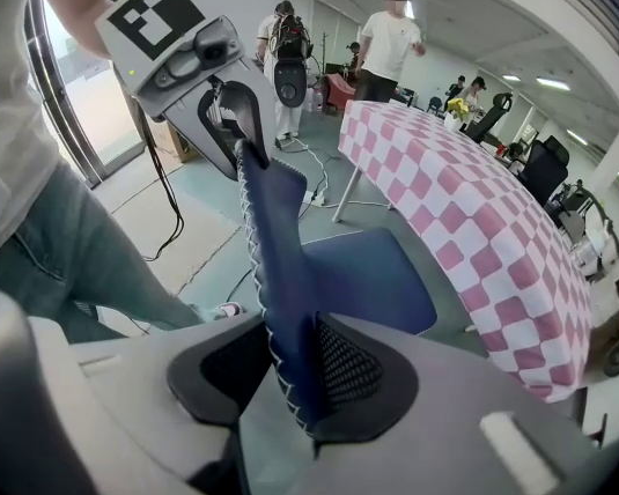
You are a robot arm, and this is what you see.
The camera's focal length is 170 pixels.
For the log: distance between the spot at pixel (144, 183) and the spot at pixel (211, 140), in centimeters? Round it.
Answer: Straight line: 189 cm.
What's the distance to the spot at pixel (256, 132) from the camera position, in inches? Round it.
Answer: That's 6 in.
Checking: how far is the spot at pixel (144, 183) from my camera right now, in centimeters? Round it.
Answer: Its depth is about 118 cm.
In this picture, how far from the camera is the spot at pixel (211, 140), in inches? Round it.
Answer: About 5 in from the camera.
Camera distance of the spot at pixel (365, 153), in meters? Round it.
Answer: 0.64 m or so.
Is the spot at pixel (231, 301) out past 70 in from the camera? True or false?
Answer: False.
